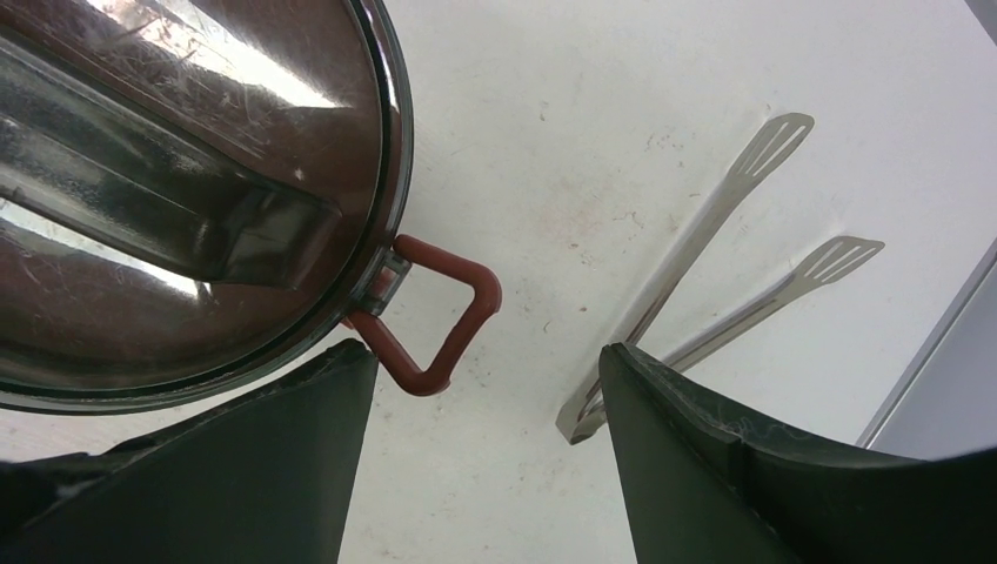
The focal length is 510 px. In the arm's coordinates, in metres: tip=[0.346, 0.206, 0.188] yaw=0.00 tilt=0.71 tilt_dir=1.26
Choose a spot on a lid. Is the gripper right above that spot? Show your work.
Lid: at (222, 263)
Where the gripper would land: (415, 253)
Offset right in the picture ≈ -0.061 m
Offset up in the picture ≈ 0.031 m
Picture right, in the arm's axes = (cos(yaw), sin(yaw)) = (cos(0.00), sin(0.00)) = (1.000, 0.000)
Picture up, in the arm's axes = (-sin(yaw), cos(yaw)) = (0.000, 1.000)
Move = offset right × picture right + offset up × picture up = -0.061 × (1.000, 0.000) + 0.031 × (0.000, 1.000) = (-0.061, 0.031) m
Target = tip + move = (0.346, 0.206) + (-0.061, 0.031) = (0.285, 0.237) m
Length of the move = √((-0.061)² + 0.031²) = 0.068 m
Lined up (within 0.02 m)? 0.068 ≥ 0.02, so no
